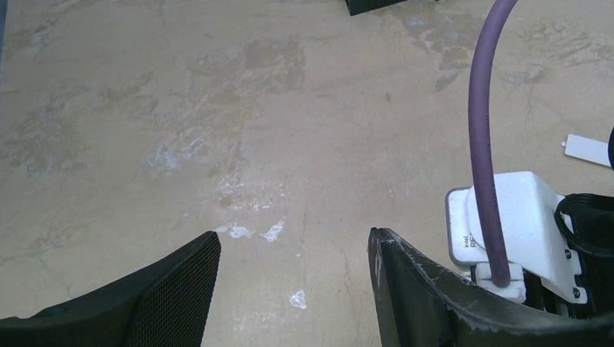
Of the pair the point at (559, 30) and the point at (125, 52), the one farther out is the point at (125, 52).
The z-distance from the camera to the point at (115, 267) is 15 inches.
The point at (129, 140) sits 17 inches from the camera.
Between the point at (129, 140) and the point at (132, 204), the distance is 3 inches.
The Euclidean distance from the point at (115, 267) to the point at (559, 30) measures 22 inches.
